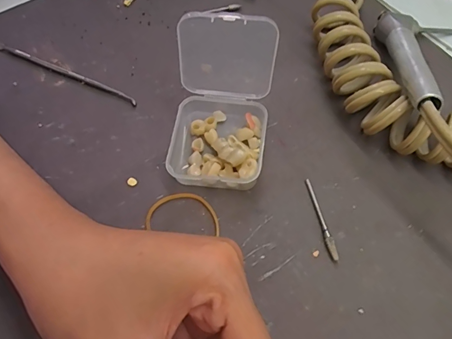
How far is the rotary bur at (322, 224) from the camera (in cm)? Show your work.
Edge pixels: (308, 178), (336, 263)
True span ≈ 5.1 cm
Span in pixels = √((336 − 308)² + (263 − 178)²) = 89 px
Focal length ≈ 350 px
Distance from the camera = focal length × true span / span in pixels = 350 × 5.1 / 89 = 20.1 cm
